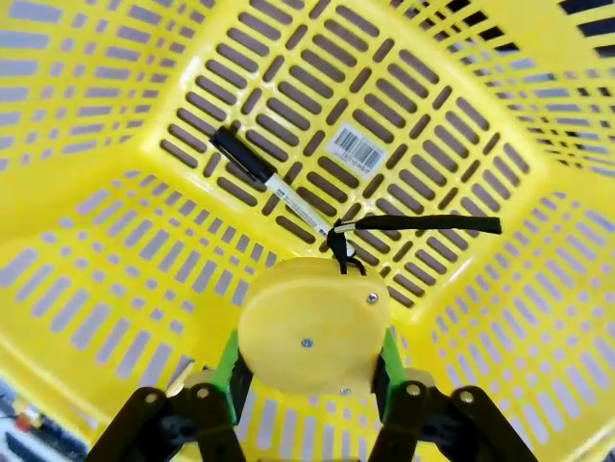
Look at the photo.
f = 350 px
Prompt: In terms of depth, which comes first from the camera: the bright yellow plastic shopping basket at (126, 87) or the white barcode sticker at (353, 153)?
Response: the bright yellow plastic shopping basket

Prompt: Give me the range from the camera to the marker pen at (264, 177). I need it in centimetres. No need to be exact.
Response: approx. 24 cm

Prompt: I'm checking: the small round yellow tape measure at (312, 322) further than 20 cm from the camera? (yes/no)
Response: no

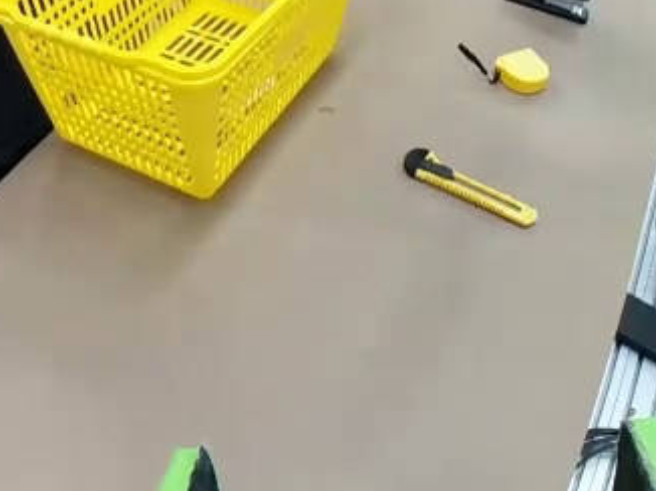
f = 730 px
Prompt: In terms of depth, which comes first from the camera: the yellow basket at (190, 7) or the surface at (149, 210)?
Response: the surface at (149, 210)

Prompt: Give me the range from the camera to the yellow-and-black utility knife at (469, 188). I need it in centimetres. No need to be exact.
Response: approx. 70 cm

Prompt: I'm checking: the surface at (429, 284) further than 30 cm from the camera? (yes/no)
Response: yes

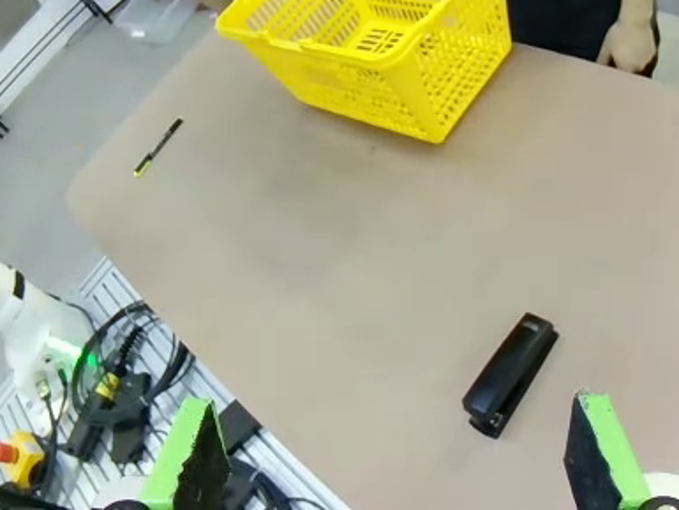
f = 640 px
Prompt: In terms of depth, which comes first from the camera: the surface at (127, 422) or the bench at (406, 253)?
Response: the bench at (406, 253)

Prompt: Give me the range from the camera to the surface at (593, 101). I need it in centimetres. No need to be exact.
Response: approx. 71 cm

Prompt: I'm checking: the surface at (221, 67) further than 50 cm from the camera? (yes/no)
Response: yes

